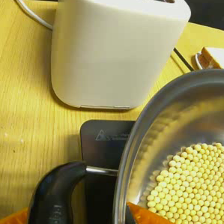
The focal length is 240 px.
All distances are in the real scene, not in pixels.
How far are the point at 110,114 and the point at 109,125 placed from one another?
0.075 meters

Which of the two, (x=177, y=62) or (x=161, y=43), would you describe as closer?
(x=161, y=43)

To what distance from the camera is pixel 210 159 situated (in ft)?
0.730

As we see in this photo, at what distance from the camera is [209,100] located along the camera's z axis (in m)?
0.214

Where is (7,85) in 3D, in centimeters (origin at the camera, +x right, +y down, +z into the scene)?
(-14.0, -3.9, 30.2)

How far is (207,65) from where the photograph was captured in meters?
0.390

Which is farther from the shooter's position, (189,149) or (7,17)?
(7,17)

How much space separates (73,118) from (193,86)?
0.523ft

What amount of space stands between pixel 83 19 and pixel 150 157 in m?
0.144

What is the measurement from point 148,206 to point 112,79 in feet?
0.496

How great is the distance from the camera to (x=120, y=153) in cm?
22.4

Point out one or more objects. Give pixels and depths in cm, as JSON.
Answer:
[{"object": "toaster", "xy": [112, 33], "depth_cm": 20.5}]

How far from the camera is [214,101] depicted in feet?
0.713

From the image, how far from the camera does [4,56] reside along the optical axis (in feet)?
1.103

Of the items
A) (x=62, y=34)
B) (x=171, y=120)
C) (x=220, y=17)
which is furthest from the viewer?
(x=220, y=17)

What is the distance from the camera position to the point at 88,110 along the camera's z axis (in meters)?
0.311

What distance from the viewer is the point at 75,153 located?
0.266 metres

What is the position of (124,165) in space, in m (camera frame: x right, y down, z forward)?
(0.007, 0.033, 0.126)
